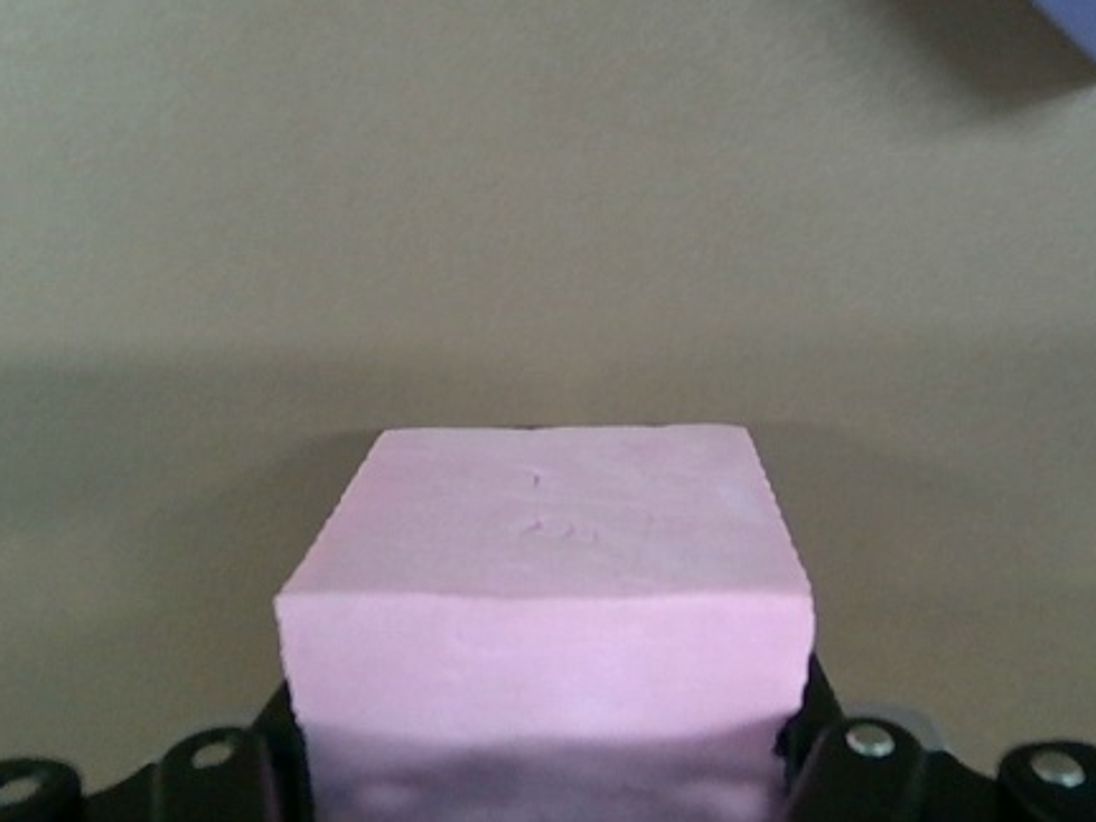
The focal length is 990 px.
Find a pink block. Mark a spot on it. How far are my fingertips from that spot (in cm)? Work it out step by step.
Where the fingertips would meet: at (567, 637), depth ≈ 16.4 cm
Pink block: at (550, 629), depth ≈ 11.3 cm
Forward = object depth - fingertip depth = 11.3 - 16.4 = -5.1 cm
Right of the fingertips ≈ 0.1 cm
Down from the fingertips ≈ -1.9 cm
Distance = sqrt(forward^2 + right^2 + down^2) = sqrt((-5.1)^2 + 0.1^2 + (-1.9)^2) = 5.4 cm
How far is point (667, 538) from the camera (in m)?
0.127
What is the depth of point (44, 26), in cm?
18.5
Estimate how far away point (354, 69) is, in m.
0.187
